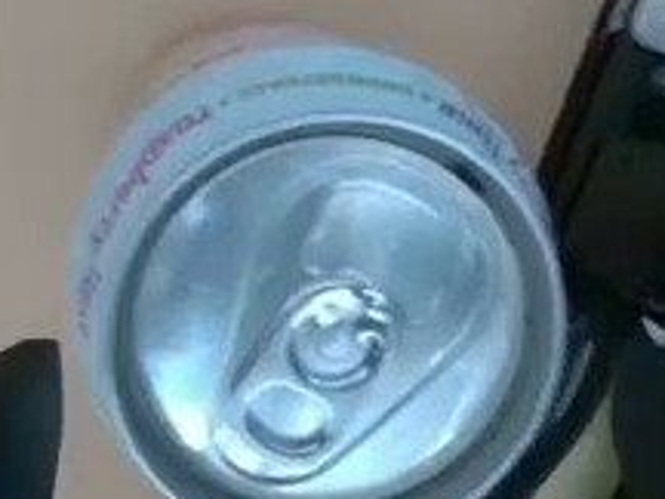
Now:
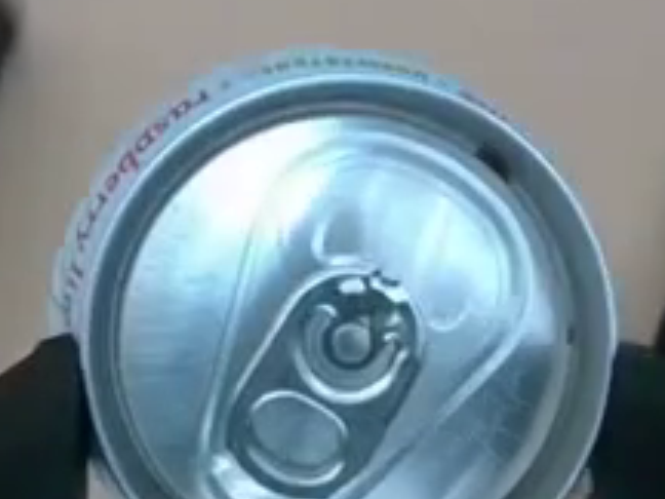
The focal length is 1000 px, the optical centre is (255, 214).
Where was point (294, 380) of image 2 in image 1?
moved
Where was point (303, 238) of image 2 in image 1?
moved
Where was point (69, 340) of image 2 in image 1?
on the gripper
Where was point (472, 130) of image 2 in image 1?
moved
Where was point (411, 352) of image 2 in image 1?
moved
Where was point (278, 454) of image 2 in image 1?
moved
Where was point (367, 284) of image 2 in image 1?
moved
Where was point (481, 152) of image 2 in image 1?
moved
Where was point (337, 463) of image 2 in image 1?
moved
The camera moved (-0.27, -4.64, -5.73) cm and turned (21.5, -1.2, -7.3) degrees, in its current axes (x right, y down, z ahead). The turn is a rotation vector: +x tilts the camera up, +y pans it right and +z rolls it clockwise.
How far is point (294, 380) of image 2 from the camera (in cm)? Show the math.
In image 1: it moved, so can't triangulate
Depth ≈ 9.9 cm
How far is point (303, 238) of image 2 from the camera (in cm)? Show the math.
In image 1: it moved, so can't triangulate
Depth ≈ 10.1 cm
